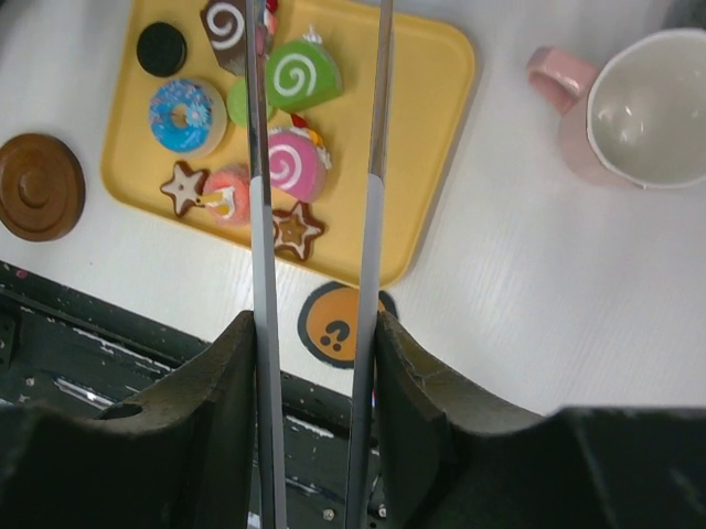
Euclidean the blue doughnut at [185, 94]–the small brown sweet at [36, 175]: 19.8 centimeters
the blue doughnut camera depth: 40.0 centimeters
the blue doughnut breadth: 6.6 centimeters
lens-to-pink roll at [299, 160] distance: 38.4 centimeters
